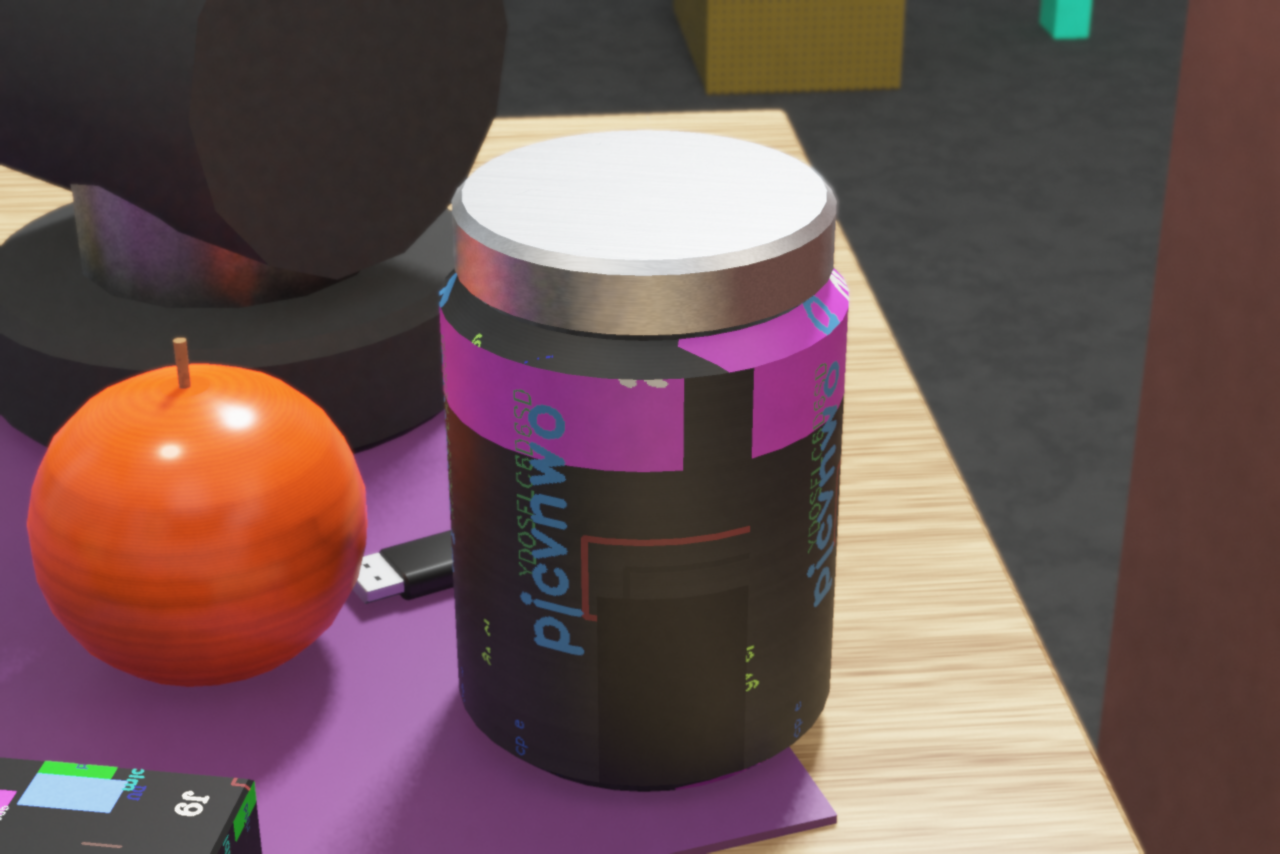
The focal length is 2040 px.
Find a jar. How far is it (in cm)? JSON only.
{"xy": [644, 453], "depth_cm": 35.5}
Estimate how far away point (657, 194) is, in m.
0.371
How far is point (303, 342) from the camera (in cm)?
49.9
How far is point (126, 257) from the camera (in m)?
0.514
